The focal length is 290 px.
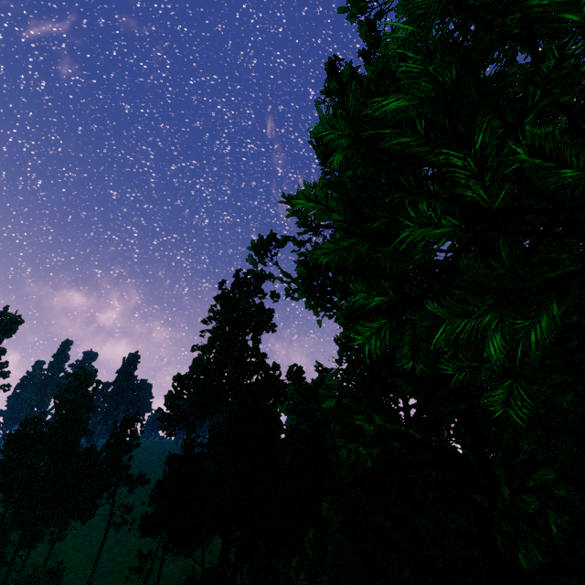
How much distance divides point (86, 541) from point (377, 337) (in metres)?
103

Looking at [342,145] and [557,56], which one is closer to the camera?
[557,56]

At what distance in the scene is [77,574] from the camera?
59.0 meters

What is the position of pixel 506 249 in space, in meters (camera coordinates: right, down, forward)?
(1.02, -0.20, 1.40)

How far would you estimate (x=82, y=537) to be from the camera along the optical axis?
7162cm

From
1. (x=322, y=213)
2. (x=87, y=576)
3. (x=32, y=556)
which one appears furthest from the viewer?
(x=32, y=556)

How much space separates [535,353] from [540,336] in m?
0.08

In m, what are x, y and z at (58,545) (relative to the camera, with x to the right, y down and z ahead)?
(-54.11, 58.32, 67.50)

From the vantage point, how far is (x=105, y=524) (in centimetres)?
7631

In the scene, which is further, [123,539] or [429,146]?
[123,539]

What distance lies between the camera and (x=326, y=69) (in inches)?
764

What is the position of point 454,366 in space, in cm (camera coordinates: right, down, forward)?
(115, 53, 207)

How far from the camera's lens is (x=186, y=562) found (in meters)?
63.4

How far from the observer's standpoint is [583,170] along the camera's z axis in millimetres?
1216

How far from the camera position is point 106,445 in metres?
59.7

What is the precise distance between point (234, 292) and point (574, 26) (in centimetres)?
4913

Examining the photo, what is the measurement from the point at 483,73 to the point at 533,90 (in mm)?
353

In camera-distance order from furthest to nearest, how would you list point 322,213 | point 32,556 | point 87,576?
point 32,556 > point 87,576 > point 322,213

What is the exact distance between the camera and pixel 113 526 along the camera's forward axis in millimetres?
52969

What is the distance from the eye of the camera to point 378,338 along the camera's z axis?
7.79 feet

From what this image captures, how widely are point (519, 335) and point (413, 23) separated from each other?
172cm

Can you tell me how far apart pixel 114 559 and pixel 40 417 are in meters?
34.7
